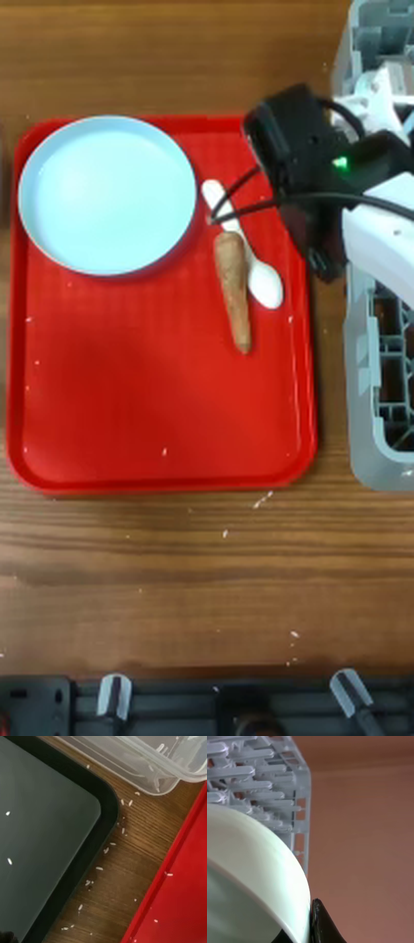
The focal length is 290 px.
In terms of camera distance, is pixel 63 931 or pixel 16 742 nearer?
pixel 16 742

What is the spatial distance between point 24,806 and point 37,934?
0.111 metres

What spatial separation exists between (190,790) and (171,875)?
8.5 cm

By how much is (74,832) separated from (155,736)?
11.2 centimetres

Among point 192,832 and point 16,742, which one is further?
point 192,832

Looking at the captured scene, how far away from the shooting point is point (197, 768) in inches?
6.65

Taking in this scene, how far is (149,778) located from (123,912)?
129 millimetres

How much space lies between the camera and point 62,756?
24.3 cm

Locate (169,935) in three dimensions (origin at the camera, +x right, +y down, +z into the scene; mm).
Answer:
(67, 97, 278)

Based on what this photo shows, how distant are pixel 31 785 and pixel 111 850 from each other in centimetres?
8.7

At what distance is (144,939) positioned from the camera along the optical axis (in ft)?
0.903

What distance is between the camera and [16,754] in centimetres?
24.8

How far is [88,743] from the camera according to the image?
0.251m

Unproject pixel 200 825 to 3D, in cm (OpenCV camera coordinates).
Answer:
(9.6, -1.4, 27.1)

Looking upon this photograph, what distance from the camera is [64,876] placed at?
0.261 metres

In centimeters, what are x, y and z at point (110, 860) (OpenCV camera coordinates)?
(0.8, 2.0, 26.7)

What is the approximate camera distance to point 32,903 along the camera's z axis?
0.261 meters

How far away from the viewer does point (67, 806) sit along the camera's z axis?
256 millimetres

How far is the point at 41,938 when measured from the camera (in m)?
0.259

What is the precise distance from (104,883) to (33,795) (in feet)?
0.320

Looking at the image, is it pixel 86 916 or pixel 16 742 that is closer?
pixel 16 742
